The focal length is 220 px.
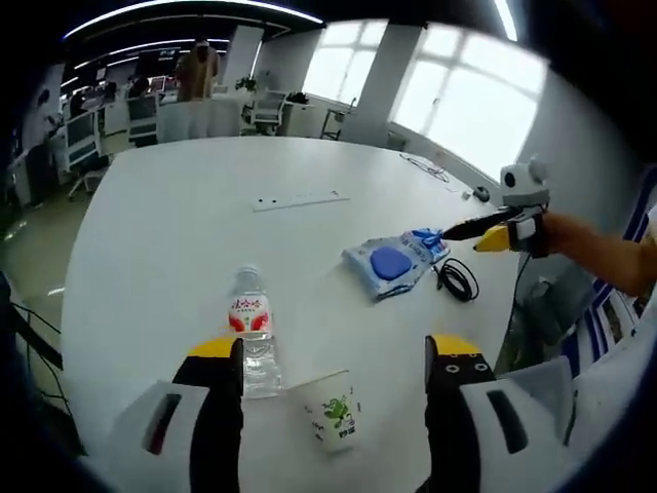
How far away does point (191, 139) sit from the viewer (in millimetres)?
769

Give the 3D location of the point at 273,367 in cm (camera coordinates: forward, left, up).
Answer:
(19.9, 6.6, -13.2)

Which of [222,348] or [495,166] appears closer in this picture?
[222,348]

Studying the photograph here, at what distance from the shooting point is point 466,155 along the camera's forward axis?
200.7 centimetres

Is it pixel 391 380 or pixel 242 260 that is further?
pixel 242 260

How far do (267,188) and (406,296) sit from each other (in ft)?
1.396

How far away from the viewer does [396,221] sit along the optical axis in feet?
1.988

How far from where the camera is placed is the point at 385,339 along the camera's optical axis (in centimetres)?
30.3

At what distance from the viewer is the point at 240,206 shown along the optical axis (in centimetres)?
44.7

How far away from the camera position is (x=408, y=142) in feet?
8.178

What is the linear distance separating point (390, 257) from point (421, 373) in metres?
0.245

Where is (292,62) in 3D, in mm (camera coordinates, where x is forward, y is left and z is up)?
(3662, 999, 4280)

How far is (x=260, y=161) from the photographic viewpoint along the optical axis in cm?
66.3

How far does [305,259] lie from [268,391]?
237mm

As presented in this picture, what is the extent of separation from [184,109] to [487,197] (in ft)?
6.707

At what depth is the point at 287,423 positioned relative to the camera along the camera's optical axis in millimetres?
176

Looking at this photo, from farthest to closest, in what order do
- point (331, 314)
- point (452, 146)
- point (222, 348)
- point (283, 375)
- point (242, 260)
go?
point (452, 146) > point (242, 260) > point (331, 314) > point (283, 375) > point (222, 348)

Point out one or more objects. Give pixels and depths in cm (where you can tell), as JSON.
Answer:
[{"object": "water bottle", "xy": [253, 328]}, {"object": "paper cup", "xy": [333, 412], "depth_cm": 15.6}, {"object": "white table", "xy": [185, 236], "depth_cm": 33.1}]
